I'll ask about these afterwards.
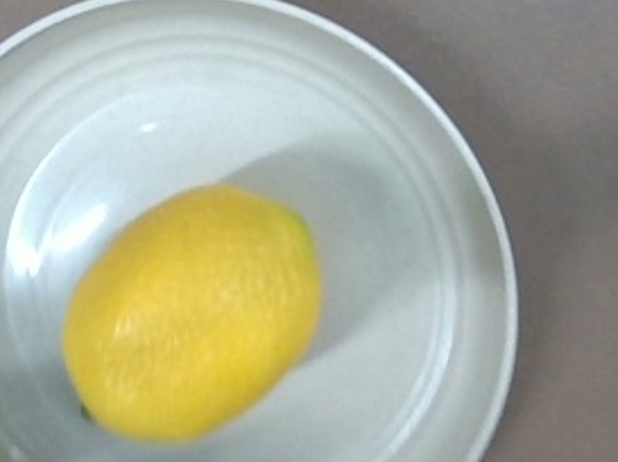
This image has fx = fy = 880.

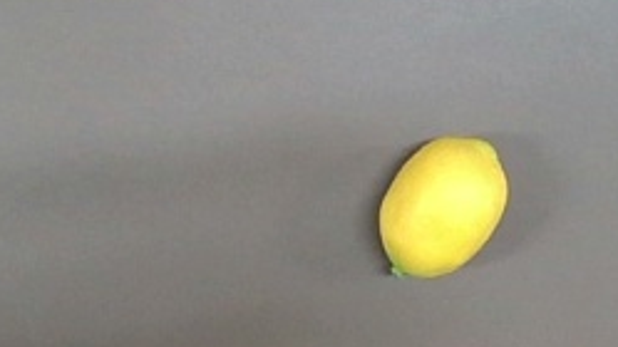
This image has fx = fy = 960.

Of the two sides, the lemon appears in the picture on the right.
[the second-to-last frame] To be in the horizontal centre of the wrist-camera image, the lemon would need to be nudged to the right.
